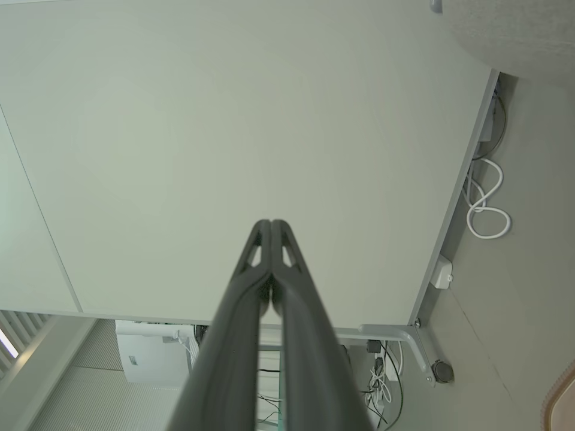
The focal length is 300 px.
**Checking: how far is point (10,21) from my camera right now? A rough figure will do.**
Point (10,21) appears at a camera distance of 22in.

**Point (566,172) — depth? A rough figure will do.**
Point (566,172) sits 21in from the camera.

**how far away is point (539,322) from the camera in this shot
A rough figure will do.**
Looking through the camera, point (539,322) is about 23in away.

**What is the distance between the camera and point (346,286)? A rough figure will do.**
The scene depth at point (346,286) is 37in.

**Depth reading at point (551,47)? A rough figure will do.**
Measured from the camera, point (551,47) is 8in away.

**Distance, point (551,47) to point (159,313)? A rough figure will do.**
The straight-line distance between point (551,47) and point (159,313) is 45in.

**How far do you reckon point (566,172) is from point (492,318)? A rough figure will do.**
The distance of point (566,172) from point (492,318) is about 15in.

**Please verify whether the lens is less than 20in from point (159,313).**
no

